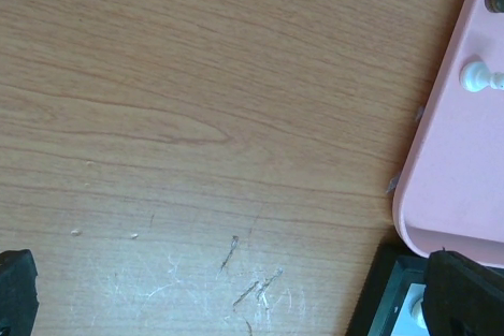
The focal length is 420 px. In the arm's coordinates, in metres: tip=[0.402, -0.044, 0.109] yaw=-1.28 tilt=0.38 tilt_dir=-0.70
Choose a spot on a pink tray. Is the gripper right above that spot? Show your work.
Pink tray: at (485, 192)
Spot straight below the gripper: (160, 158)
Gap right in the image ≈ 0.187 m
Gap up in the image ≈ -0.038 m
Image right, in the arm's axes = (cos(yaw), sin(yaw)) = (cos(-1.28), sin(-1.28)) = (0.287, -0.958)
Image up, in the arm's axes = (-sin(yaw), cos(yaw)) = (0.958, 0.287)
Move = gap right × image right + gap up × image up = 0.187 × (0.287, -0.958) + (-0.038) × (0.958, 0.287) = (0.017, -0.190) m
Goal = tip + move = (0.402, -0.044) + (0.017, -0.190) = (0.419, -0.234) m
Distance to move = √(0.017² + (-0.190)²) = 0.191 m
Lined up (within 0.02 m)? 0.191 ≥ 0.02, so no
